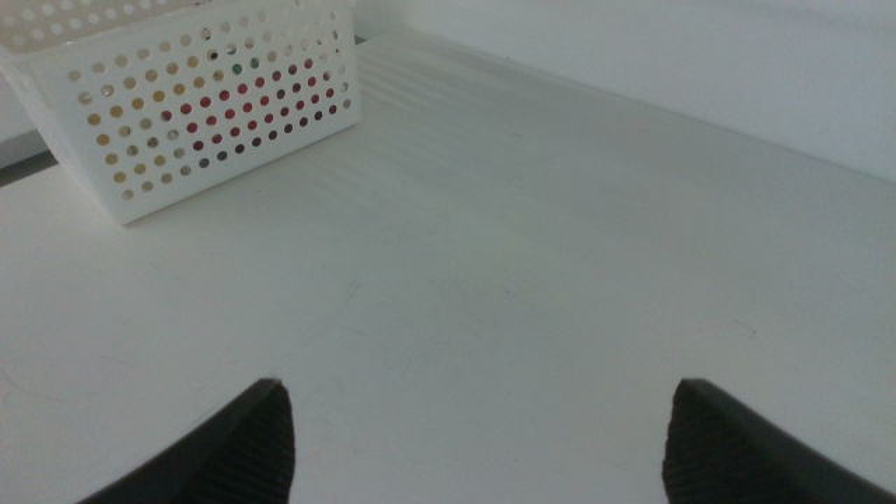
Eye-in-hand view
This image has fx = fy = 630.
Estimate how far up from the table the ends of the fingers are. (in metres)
0.193 metres
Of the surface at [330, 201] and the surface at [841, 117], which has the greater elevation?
the surface at [841, 117]
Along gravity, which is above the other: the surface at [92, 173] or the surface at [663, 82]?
the surface at [92, 173]
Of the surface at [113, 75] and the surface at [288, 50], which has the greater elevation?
the surface at [113, 75]
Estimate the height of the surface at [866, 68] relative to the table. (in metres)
0.084 metres
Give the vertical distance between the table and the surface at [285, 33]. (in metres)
0.114 metres
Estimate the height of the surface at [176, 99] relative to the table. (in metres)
0.092 metres
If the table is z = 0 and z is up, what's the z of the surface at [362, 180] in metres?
0.000 metres
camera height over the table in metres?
0.293 metres
